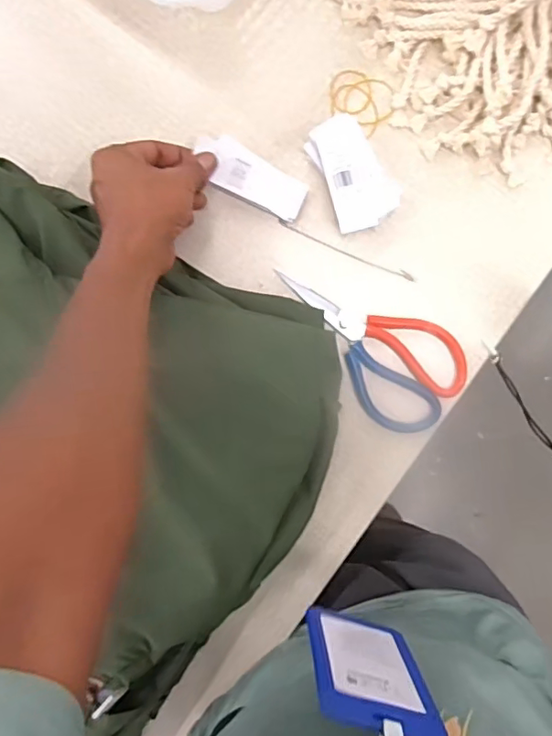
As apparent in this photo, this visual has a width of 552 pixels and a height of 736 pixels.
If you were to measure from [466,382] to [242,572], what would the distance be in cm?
25.3

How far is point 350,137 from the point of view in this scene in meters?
0.451

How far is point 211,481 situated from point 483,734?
0.798 feet

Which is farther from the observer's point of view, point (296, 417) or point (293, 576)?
point (293, 576)

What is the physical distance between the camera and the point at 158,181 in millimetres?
397

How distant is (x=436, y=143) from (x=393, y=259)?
10.9 cm

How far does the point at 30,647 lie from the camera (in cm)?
23.9

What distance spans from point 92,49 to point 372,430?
41.5cm

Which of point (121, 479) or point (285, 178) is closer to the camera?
point (121, 479)

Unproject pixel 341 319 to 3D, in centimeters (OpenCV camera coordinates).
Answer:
(6.1, -4.4, 48.5)

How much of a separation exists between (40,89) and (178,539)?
0.401 meters

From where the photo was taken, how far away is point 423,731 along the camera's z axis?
0.275 meters

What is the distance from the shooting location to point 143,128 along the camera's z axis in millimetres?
493

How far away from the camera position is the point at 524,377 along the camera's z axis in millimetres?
1273

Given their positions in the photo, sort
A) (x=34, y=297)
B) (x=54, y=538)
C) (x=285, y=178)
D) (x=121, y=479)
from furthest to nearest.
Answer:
1. (x=285, y=178)
2. (x=34, y=297)
3. (x=121, y=479)
4. (x=54, y=538)

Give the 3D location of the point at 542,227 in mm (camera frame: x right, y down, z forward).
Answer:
(247, -130, 476)

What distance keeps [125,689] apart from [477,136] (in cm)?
53.6

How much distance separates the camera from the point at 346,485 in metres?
0.506

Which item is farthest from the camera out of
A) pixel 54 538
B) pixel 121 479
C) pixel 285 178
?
pixel 285 178

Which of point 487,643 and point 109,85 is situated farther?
point 109,85

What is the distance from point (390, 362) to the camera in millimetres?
490

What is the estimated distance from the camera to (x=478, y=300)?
19.03 inches

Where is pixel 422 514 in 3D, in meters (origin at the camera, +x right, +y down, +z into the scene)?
(0.351, 0.345, 1.266)
